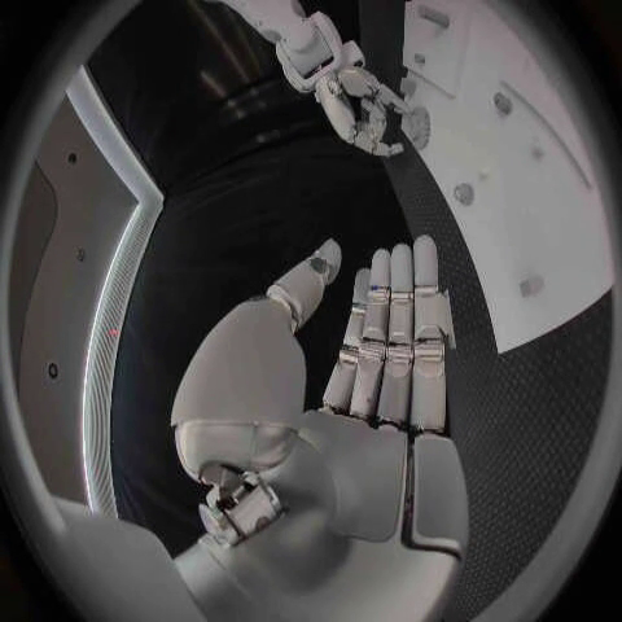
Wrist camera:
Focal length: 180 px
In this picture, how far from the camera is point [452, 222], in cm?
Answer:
About 20.1 cm from the camera.
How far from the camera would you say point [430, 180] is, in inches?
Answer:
It's 9.3 in away.
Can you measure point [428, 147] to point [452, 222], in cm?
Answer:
Best guess: 11.7 cm.
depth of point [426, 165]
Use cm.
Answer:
That's 23.3 cm.
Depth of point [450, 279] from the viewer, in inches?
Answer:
9.1 in.
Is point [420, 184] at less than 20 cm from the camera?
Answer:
Nope
